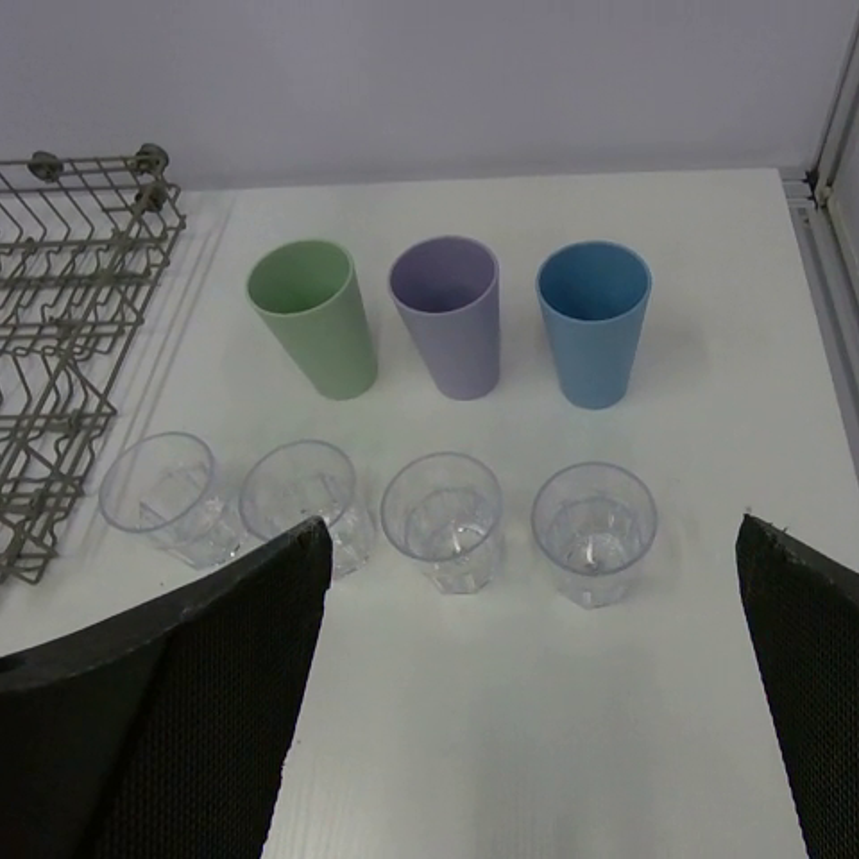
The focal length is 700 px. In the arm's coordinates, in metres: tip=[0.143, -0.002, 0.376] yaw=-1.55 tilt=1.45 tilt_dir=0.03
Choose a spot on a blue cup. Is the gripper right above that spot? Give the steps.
Blue cup: pixel (595, 285)
Spot straight below the gripper: (576, 771)
Offset right in the image: about 0.030 m
Offset up in the image: about 0.349 m
Image right, in the arm's axes = (cos(yaw), sin(yaw)) = (cos(-1.55), sin(-1.55)) = (0.021, -1.000)
Image up, in the arm's axes = (-sin(yaw), cos(yaw)) = (1.000, 0.021)
Move = offset right * image right + offset up * image up = 0.030 * (0.021, -1.000) + 0.349 * (1.000, 0.021) = (0.350, -0.023) m
New position = tip + move = (0.143, -0.002) + (0.350, -0.023) = (0.493, -0.025) m
Distance to move = sqrt(0.350^2 + (-0.023)^2) = 0.351 m
Lined up (within 0.02 m)? 0.351 >= 0.02, so no
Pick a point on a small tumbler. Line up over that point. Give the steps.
Small tumbler: pixel (595, 510)
Spot straight below the gripper: (576, 771)
Offset right in the image: about 0.022 m
Offset up in the image: about 0.184 m
Image right, in the arm's axes = (cos(yaw), sin(yaw)) = (cos(-1.55), sin(-1.55)) = (0.021, -1.000)
Image up, in the arm's axes = (-sin(yaw), cos(yaw)) = (1.000, 0.021)
Move = offset right * image right + offset up * image up = 0.022 * (0.021, -1.000) + 0.184 * (1.000, 0.021) = (0.184, -0.018) m
New position = tip + move = (0.143, -0.002) + (0.184, -0.018) = (0.327, -0.020) m
Distance to move = sqrt(0.184^2 + (-0.018)^2) = 0.185 m
Lined up to begin with (within 0.02 m)? 0.185 >= 0.02, so no
